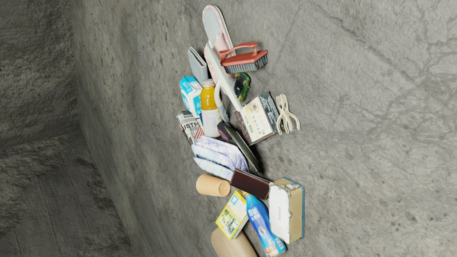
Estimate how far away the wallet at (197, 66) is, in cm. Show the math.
Endpoints: (192, 47), (202, 85)
Actual size ~ 13.0 cm
Size in pixels = sqrt((202 - 192)**2 + (85 - 47)**2) = 39 px
Focal length ~ 330 px
Distance from the camera = focal length * actual size / size in pixels = 330 * 13.0 / 39 = 110.0 cm
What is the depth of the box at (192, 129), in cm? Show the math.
Endpoints: (179, 111), (197, 140)
Actual size ~ 12.1 cm
Size in pixels = sqrt((197 - 179)**2 + (140 - 111)**2) = 34 px
Distance from the camera = focal length * actual size / size in pixels = 330 * 12.1 / 34 = 117.4 cm
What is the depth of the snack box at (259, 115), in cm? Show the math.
Endpoints: (251, 100), (268, 137)
Actual size ~ 11.4 cm
Size in pixels = sqrt((268 - 251)**2 + (137 - 100)**2) = 41 px
Distance from the camera = focal length * actual size / size in pixels = 330 * 11.4 / 41 = 91.8 cm
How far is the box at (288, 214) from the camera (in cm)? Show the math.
Endpoints: (286, 177), (286, 243)
Actual size ~ 18.1 cm
Size in pixels = 243 - 177 = 66 px
Distance from the camera = focal length * actual size / size in pixels = 330 * 18.1 / 66 = 90.5 cm
